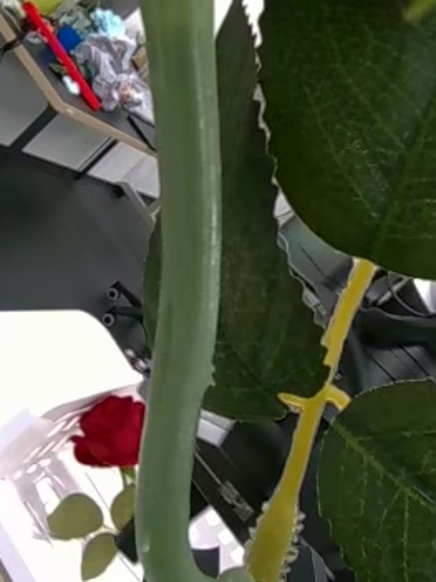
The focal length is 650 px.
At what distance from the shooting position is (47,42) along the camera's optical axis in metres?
1.96

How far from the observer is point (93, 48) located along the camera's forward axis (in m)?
2.11

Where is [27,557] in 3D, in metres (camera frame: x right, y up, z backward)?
(-0.171, -0.239, -0.608)

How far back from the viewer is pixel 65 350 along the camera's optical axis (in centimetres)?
90.6

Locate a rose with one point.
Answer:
(111, 430)

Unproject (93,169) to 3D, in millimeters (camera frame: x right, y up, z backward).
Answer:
(-706, 695, -3687)

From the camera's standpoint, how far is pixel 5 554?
56.4cm

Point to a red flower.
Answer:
[169, 123]

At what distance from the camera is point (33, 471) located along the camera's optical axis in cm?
69.0

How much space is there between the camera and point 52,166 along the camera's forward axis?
340.8 centimetres

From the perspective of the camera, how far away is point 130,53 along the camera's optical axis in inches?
89.69

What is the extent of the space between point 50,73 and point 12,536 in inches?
63.25

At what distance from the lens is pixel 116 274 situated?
317.0 cm
